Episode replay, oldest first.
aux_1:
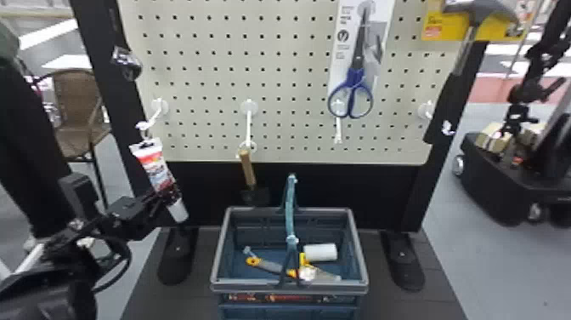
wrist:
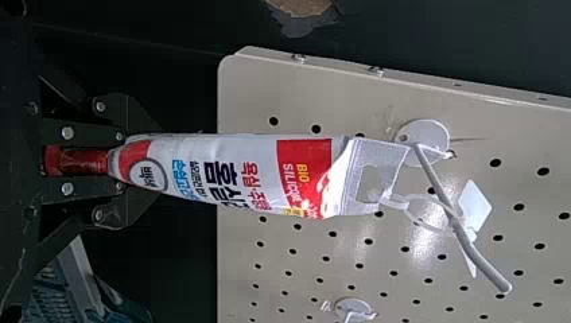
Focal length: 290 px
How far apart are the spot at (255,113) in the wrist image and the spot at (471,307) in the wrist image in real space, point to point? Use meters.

0.246 m.

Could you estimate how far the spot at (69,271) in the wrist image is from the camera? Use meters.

0.262 m.

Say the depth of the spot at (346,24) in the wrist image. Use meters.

0.193 m.

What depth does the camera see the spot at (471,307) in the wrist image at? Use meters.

0.248 m.

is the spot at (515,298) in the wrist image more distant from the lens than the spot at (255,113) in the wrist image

Yes.

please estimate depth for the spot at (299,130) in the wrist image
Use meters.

0.197 m.

